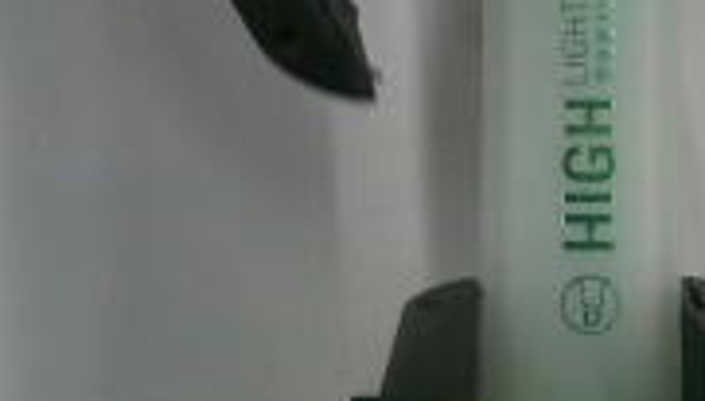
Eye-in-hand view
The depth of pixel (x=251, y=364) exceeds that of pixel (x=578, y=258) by 5.7 cm.
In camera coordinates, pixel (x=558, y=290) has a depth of 8.1 cm.
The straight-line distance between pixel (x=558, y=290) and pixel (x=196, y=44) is 9.9 cm.
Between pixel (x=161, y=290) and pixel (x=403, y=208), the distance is 4.2 cm.
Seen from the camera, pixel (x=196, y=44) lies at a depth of 16.1 cm.
